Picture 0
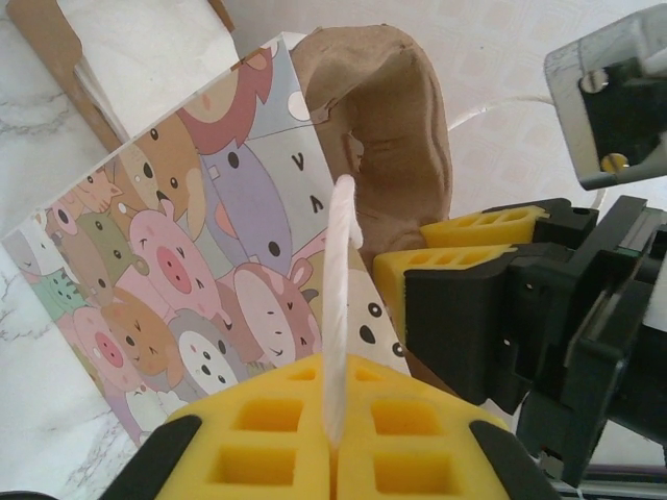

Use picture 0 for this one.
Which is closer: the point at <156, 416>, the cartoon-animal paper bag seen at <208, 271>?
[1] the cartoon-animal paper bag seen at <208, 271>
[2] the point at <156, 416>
1
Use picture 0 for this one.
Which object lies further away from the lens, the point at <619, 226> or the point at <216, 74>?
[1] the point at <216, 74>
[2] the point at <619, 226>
1
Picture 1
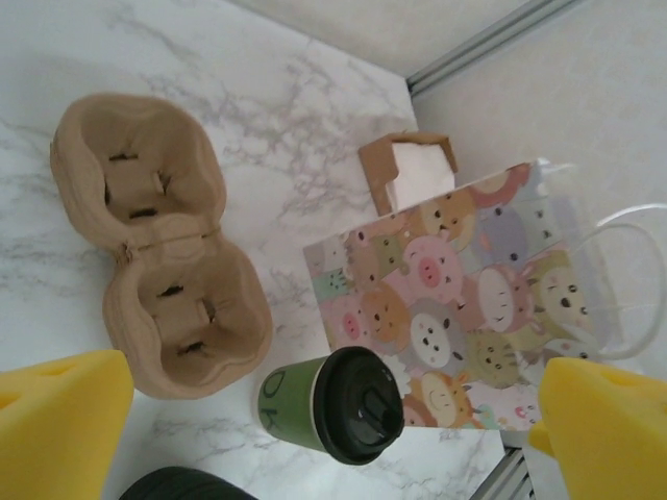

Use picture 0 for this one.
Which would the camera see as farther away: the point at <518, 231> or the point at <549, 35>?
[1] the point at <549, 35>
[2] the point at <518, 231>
1
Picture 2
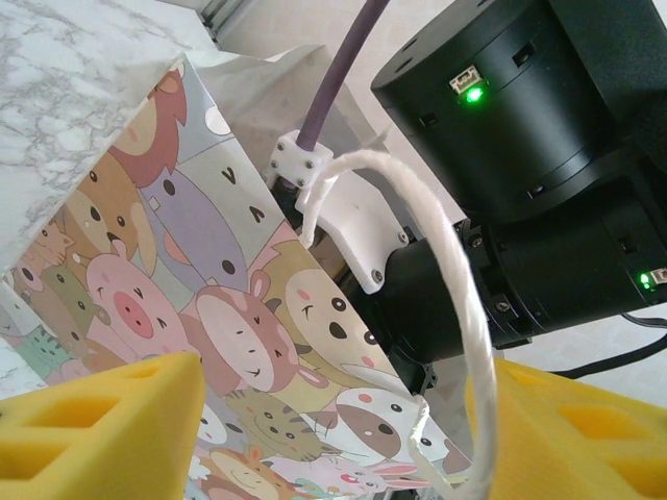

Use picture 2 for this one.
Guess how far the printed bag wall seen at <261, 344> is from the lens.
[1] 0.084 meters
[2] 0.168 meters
2
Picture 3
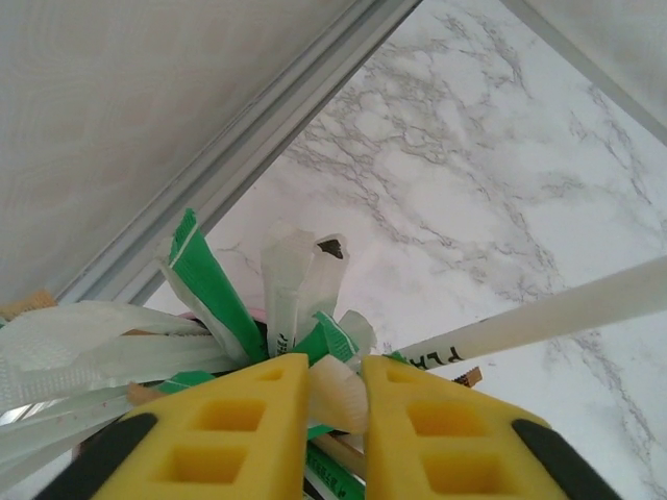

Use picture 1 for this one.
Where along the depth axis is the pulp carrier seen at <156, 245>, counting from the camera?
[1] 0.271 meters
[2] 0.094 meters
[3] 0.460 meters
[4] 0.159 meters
1
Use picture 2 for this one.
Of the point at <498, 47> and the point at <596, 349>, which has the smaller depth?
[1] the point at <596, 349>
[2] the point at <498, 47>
2
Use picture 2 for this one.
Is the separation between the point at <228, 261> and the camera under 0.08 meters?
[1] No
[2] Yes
1
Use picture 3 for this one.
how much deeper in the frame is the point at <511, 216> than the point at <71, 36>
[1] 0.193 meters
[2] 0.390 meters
1
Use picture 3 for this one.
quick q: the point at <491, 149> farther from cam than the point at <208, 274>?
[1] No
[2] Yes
2
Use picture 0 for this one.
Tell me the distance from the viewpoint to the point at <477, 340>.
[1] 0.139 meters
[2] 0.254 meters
1
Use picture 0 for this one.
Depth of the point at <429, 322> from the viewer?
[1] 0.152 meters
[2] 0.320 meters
1
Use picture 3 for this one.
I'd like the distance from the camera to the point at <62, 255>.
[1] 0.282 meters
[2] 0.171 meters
1
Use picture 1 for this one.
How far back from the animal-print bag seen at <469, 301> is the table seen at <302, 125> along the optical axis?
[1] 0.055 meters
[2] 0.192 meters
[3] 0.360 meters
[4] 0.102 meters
2
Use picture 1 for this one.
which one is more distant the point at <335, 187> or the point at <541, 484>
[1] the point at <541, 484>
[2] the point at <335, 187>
1
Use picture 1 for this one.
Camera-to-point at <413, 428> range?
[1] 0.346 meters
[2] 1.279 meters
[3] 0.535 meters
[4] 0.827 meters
3
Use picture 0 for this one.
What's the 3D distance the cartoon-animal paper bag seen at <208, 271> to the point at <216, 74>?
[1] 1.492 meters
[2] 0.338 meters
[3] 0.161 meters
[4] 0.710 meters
2
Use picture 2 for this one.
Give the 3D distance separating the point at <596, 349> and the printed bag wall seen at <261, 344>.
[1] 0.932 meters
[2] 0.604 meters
2
